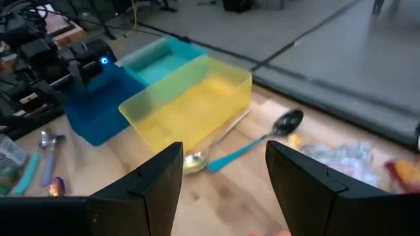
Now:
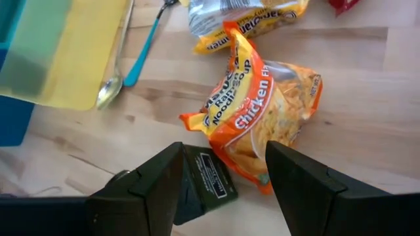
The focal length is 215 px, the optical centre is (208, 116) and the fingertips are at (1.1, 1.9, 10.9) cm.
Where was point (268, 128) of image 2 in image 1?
out of view
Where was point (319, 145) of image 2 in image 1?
out of view
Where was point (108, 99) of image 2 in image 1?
[190, 170]
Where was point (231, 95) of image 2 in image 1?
out of view
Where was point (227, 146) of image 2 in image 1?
out of view
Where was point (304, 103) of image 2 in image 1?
out of view
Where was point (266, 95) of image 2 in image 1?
out of view
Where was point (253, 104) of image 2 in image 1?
out of view
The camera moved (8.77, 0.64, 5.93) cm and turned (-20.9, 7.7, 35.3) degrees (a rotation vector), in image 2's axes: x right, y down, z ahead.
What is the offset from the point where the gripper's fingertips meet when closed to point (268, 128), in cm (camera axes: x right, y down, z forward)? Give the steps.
In image 1: out of view, so can't triangulate
Depth ≈ 17.8 cm
Right of the camera = (x − centre x) × depth / focal length = (268 − 208) × 17.8 / 215 = 5.0 cm
Down from the camera = (y − centre y) × depth / focal length = (128 − 116) × 17.8 / 215 = 1.0 cm
Offset = (right, down, depth) − fingertips = (5.0, 1.0, 17.8) − (1.1, 1.9, 10.9) = (3.9, -0.9, 6.9) cm
Between the fingers? no
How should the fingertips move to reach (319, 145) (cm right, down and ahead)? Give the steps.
In image 1: out of view, so can't triangulate
Depth ≈ 21.0 cm
Right of the camera ≈ 11.0 cm
Down from the camera ≈ 2.9 cm
Offset = (right, down, depth) − fingertips = (11.0, 2.9, 21.0) − (1.1, 1.9, 10.9) = (9.9, 1.0, 10.1) cm
Between the fingers? no
